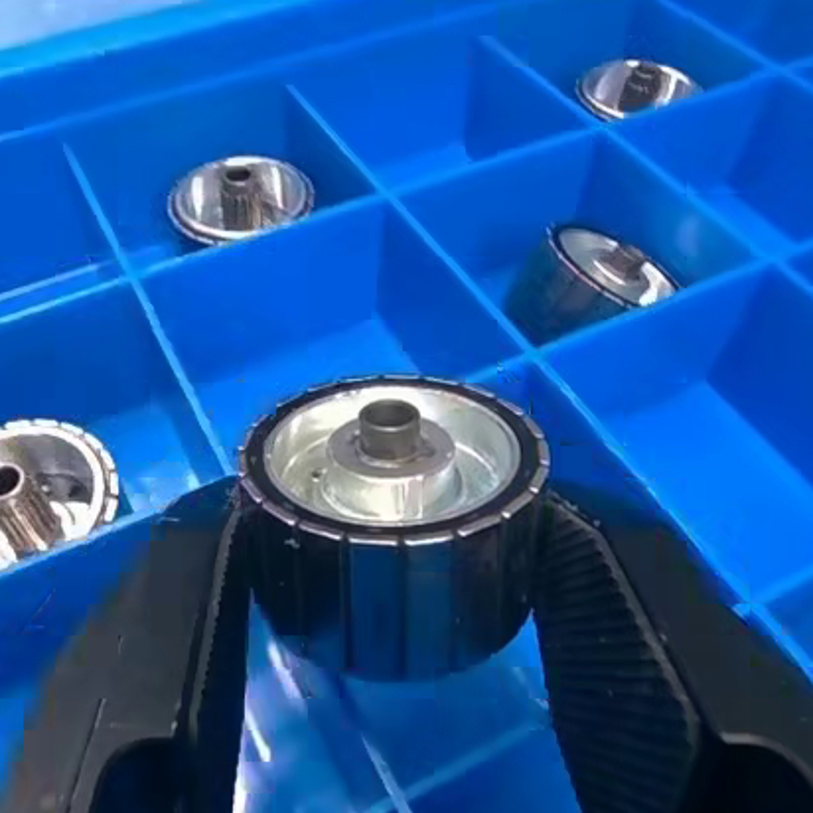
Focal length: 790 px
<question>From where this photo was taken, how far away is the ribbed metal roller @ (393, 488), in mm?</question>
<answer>84 mm</answer>
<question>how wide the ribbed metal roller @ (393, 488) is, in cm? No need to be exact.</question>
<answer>3 cm</answer>
